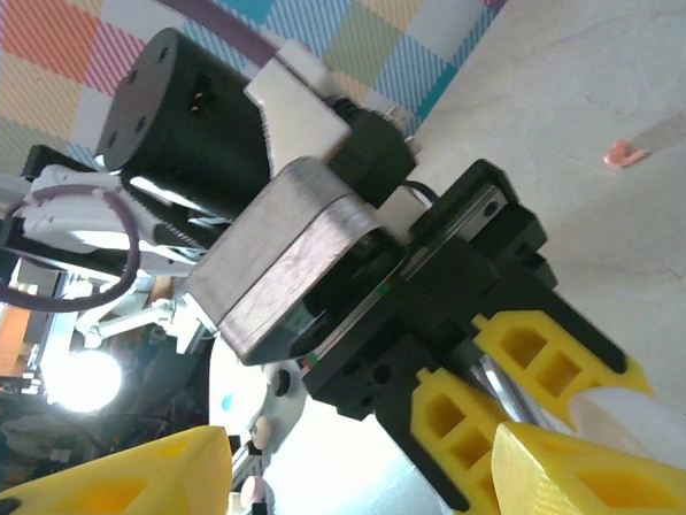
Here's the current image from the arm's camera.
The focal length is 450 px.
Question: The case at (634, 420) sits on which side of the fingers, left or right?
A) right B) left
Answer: A

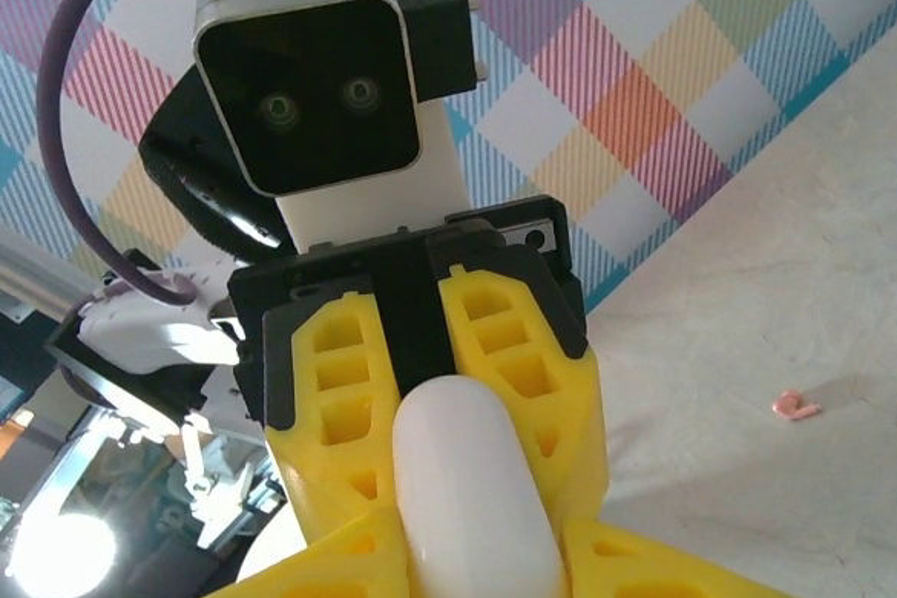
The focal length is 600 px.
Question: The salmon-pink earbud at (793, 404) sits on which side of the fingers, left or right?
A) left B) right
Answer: B

